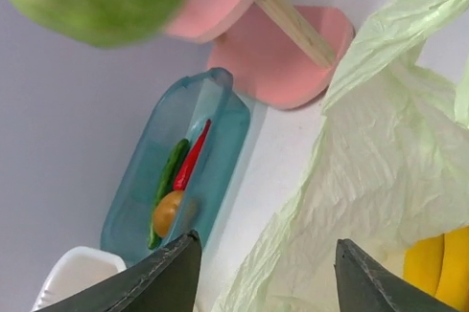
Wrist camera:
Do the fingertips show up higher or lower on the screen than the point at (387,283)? higher
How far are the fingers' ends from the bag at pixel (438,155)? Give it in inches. 5.7in
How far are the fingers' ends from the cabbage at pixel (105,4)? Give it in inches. 4.5in
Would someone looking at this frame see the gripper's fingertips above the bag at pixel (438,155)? no
